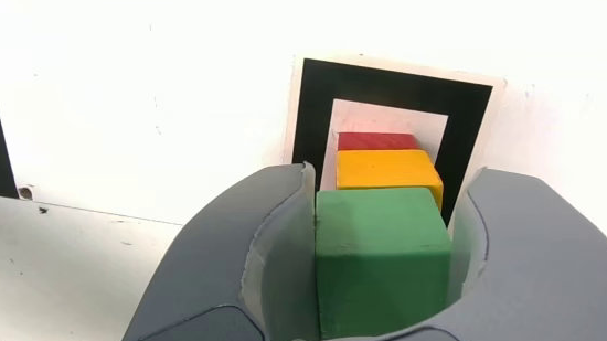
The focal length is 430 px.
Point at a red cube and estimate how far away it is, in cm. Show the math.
Location: (375, 141)
Edges: (338, 141), (418, 141)
Size in the image = 418 − 338 = 80 px
Actual size ≈ 4.3 cm
Distance = focal length × actual size ÷ size in the image = 430 × 4.3 ÷ 80 = 23.1 cm
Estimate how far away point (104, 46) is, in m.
0.22
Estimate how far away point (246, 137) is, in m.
0.24
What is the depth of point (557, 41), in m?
0.21
